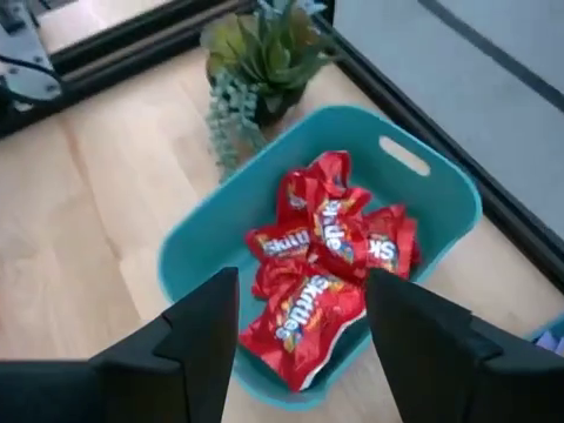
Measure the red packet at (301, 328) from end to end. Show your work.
Actual size: about 7.9 cm
Edge pixels: (270, 366), (342, 279)
Size in the image = sqrt((342 - 270)^2 + (366 - 279)^2) = 113 px
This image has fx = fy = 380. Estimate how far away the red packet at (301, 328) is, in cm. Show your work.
Distance = focal length * actual size / size in the image = 380 * 7.9 / 113 = 26.6 cm
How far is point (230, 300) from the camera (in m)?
0.09
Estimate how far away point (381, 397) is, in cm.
27.6
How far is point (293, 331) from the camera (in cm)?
26.9
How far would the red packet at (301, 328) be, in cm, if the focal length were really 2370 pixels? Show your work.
Distance = focal length * actual size / size in the image = 2370 * 7.9 / 113 = 165.7 cm
